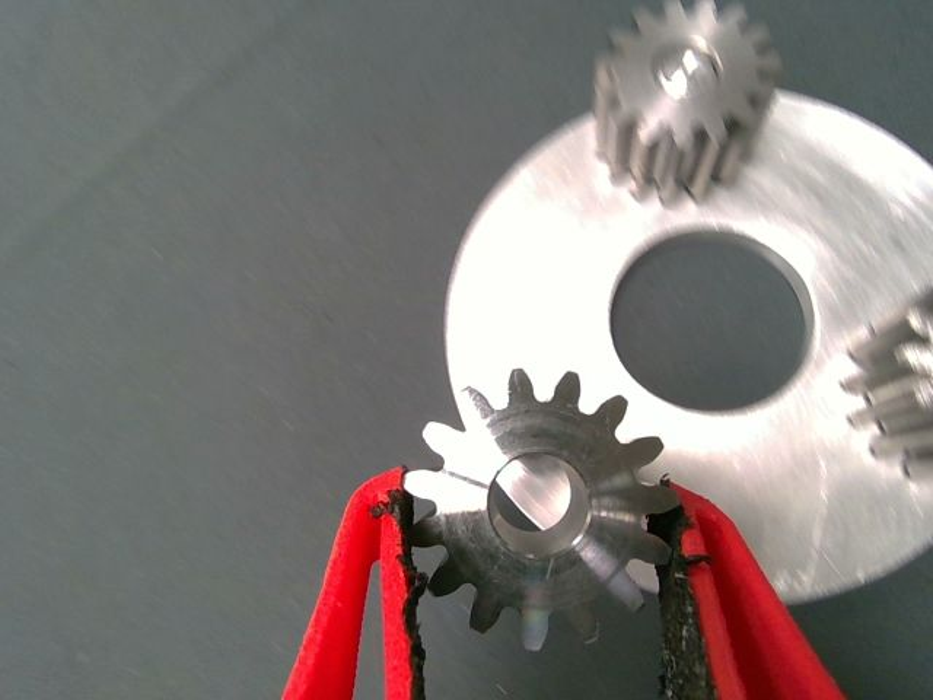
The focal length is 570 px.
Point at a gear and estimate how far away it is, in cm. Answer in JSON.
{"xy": [543, 502], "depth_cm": 12.6}
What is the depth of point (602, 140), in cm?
15.0
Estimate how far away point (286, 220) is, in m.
0.177
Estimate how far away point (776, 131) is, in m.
0.151
